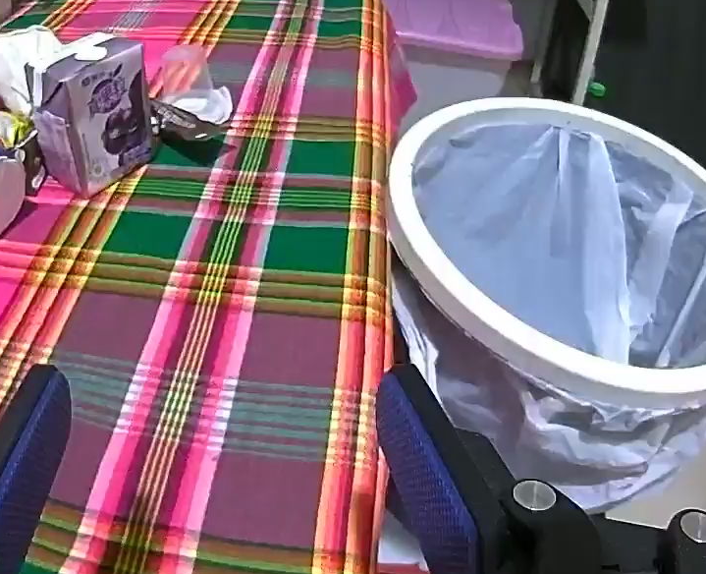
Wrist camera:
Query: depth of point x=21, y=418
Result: Roughly 9 cm
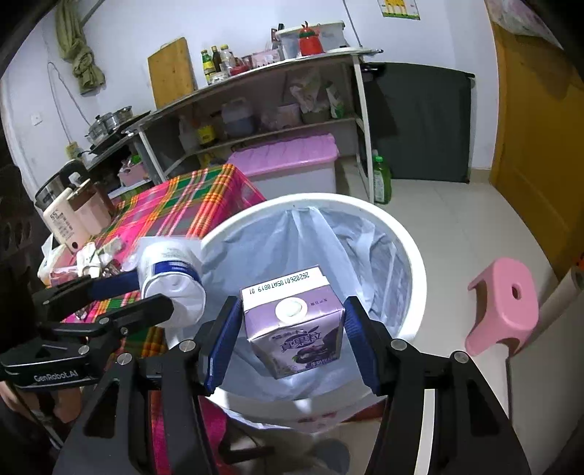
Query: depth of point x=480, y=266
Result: Roughly 64 cm
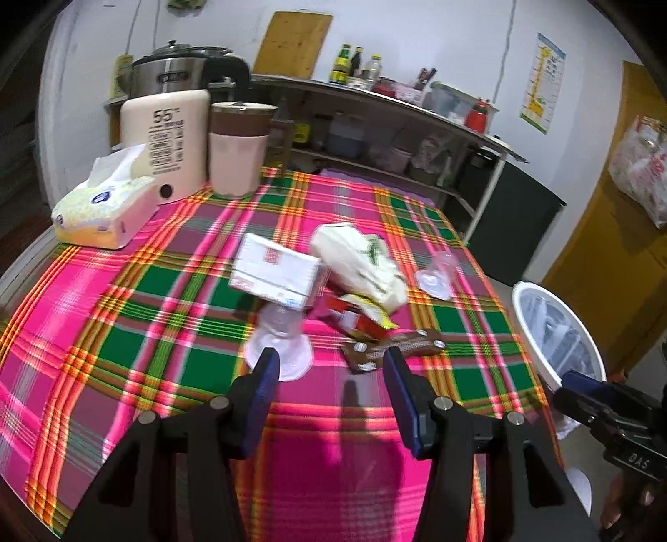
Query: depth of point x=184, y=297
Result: Roughly 19 cm
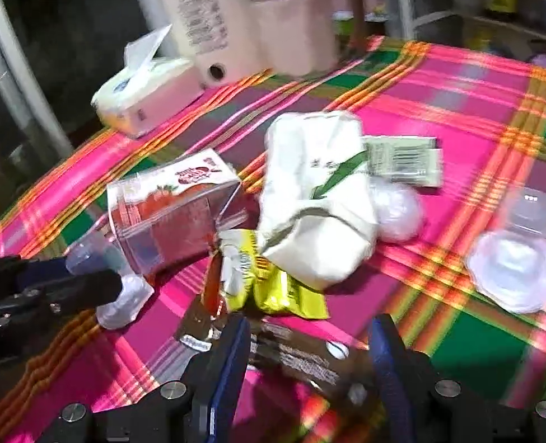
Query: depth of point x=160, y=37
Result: Roughly 33 cm
